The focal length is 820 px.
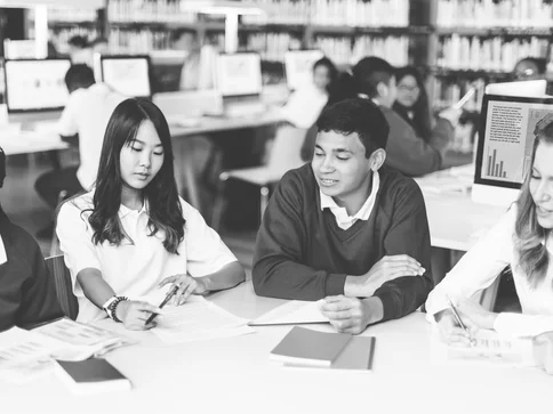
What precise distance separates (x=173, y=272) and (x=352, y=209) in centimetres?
48

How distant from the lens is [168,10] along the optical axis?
9.19 m

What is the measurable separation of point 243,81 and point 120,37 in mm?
3707

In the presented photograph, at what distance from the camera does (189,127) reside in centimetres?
545

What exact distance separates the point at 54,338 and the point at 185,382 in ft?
1.07

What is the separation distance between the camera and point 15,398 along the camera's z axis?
4.43 ft

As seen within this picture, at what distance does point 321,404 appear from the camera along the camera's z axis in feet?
4.53

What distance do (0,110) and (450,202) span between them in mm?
3148

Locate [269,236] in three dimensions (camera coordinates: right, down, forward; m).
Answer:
(-0.02, 0.08, 2.09)

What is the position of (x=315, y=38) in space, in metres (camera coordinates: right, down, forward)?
(0.39, -1.66, 8.09)

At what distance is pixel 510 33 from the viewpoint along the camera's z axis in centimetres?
672

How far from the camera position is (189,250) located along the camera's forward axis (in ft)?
6.90

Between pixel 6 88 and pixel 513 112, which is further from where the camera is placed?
pixel 6 88

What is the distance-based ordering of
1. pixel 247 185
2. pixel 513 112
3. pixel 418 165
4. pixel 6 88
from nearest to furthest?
pixel 513 112 → pixel 418 165 → pixel 6 88 → pixel 247 185

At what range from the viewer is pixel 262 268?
2.05 m

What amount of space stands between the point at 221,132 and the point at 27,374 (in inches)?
187

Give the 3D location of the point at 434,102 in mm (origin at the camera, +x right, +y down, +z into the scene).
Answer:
(1376, -914, 7192)

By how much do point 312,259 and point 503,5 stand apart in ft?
16.7

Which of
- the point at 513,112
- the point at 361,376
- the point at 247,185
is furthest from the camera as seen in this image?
the point at 247,185

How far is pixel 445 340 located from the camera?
1708 mm

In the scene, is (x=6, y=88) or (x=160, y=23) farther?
(x=160, y=23)

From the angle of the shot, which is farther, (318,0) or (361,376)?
(318,0)

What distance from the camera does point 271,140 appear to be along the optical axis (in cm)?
619
